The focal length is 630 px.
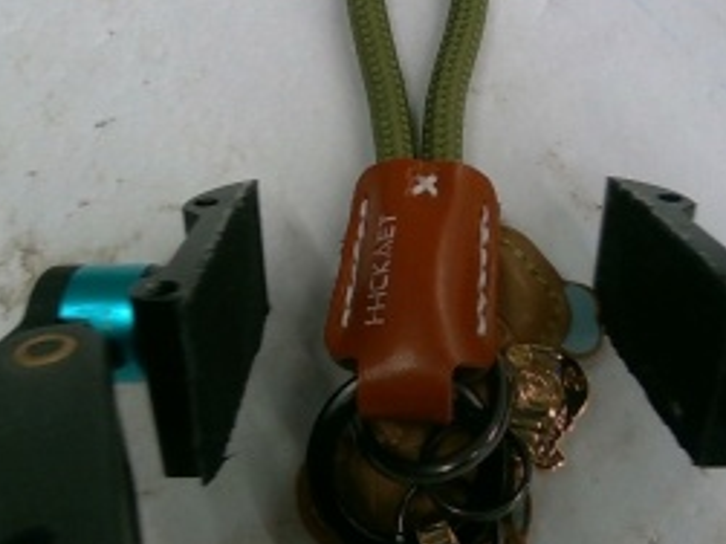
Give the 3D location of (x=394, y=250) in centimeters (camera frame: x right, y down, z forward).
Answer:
(0.4, -0.3, 8.6)

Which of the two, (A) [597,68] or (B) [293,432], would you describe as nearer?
(B) [293,432]

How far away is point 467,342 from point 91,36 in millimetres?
92

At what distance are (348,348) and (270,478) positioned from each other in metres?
0.027

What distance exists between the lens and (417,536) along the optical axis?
83mm

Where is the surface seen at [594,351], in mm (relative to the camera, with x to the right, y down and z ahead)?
(37, 13, 101)

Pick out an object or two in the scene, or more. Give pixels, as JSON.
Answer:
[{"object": "keyring", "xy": [420, 308]}]

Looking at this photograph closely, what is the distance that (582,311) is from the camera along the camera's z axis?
0.097m

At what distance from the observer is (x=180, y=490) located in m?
0.093

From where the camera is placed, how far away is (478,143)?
113 mm

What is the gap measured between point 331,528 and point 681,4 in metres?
0.117

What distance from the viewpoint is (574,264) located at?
10.6cm

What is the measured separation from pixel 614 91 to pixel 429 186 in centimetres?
5.5

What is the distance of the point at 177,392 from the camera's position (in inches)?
2.65

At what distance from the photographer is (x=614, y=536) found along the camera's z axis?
9.4 centimetres

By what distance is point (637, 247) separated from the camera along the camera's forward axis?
83 mm

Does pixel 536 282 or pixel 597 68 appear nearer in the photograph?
pixel 536 282
